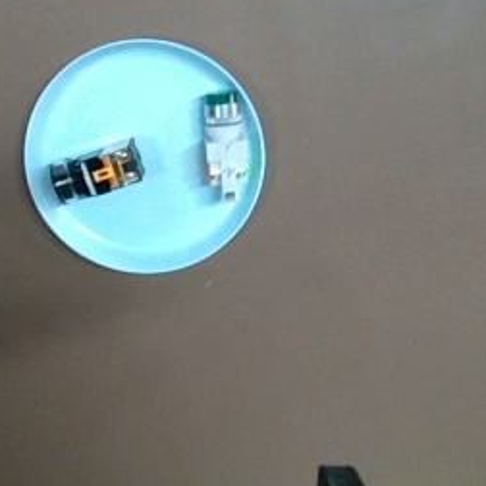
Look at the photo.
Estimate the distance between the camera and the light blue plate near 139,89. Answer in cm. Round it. 57cm
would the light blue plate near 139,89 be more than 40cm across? No
